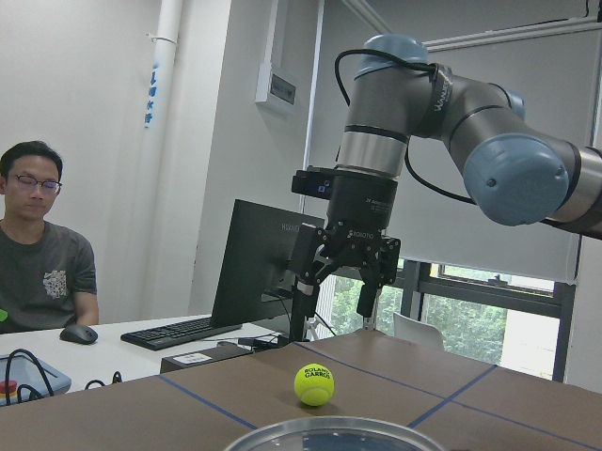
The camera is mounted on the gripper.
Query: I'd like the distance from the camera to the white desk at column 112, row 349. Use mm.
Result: 1194mm
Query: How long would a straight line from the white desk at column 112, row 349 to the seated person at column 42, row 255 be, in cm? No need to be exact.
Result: 57cm
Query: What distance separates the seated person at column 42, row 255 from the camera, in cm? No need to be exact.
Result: 153cm
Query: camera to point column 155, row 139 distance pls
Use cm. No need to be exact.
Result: 257cm
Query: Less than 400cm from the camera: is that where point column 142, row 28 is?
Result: yes
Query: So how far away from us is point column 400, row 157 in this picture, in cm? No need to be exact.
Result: 49cm
